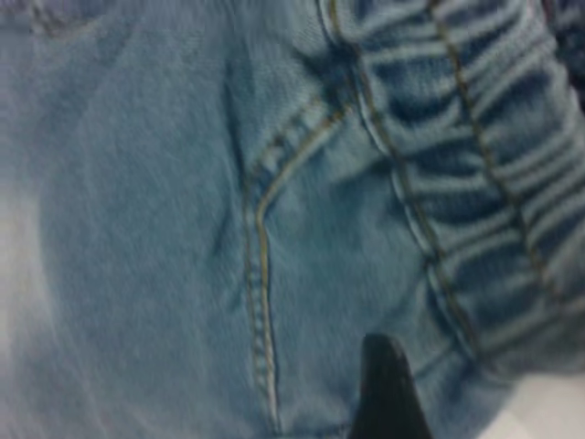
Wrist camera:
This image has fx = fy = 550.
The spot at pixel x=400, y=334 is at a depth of 175 mm.
